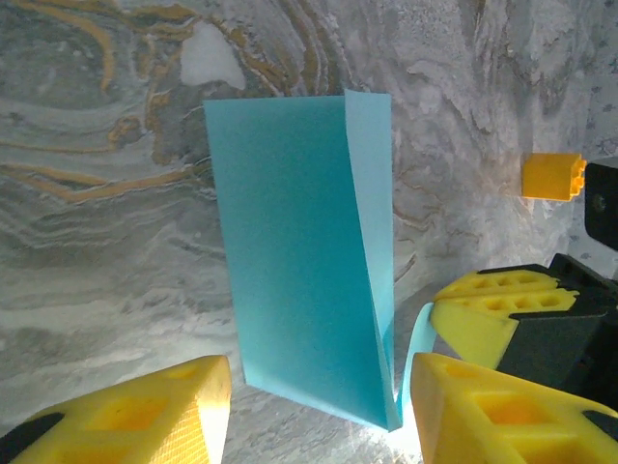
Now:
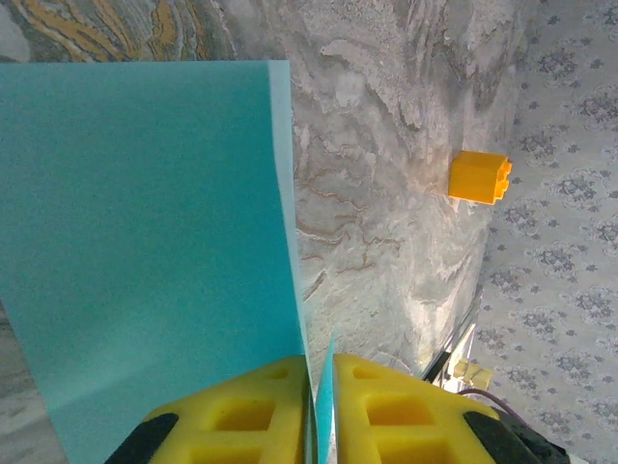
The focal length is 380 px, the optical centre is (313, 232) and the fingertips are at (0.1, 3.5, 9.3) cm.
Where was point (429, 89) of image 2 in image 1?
[497, 97]
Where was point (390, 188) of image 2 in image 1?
[467, 185]
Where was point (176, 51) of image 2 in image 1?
[316, 77]
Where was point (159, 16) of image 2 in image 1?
[308, 55]
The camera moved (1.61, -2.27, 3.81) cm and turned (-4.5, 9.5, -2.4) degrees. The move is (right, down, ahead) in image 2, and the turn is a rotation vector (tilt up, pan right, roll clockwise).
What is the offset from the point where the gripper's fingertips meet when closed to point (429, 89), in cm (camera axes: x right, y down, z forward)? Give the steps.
In image 1: (497, 97)
Lens distortion: small, but the shift is too small to rely on once the turn is undone
Depth ≈ 24.3 cm
Right of the camera = (x - centre x) * depth / focal length = (429 - 313) * 24.3 / 380 = 7.4 cm
Down from the camera = (y - centre y) * depth / focal length = (89 - 232) * 24.3 / 380 = -9.1 cm
Offset = (right, down, depth) - fingertips = (7.4, -9.1, 24.3) - (0.1, 3.5, 9.3) = (7.3, -12.6, 15.0) cm
Between the fingers? no
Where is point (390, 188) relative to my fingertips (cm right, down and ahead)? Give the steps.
In image 1: (467, 185)
Lens distortion: small
With the camera's turn undone = (467, 185) rotated by (4.5, -9.5, 2.4) degrees = (401, 162)
Shift in y = 162 - 188 = -26 px
Pixels from centre = 162 - 232 = -70 px
Depth = (focal length * move down - pixels from centre * move ahead) / shift = (380 * (-2.27) - (-70) * 3.81) / (-26) = (-862.6 - (-266.7)) / (-26) = -595.9 / (-26) = 22.9 cm
Right of the camera = (x - centre x) * depth / focal length = (390 - 313) * 22.9 / 380 = 4.6 cm
Down from the camera = (y - centre y) * depth / focal length = (188 - 232) * 22.9 / 380 = -2.7 cm
Offset = (right, down, depth) - fingertips = (4.6, -2.7, 22.9) - (0.1, 3.5, 9.3) = (4.5, -6.2, 13.6) cm
Between the fingers? no
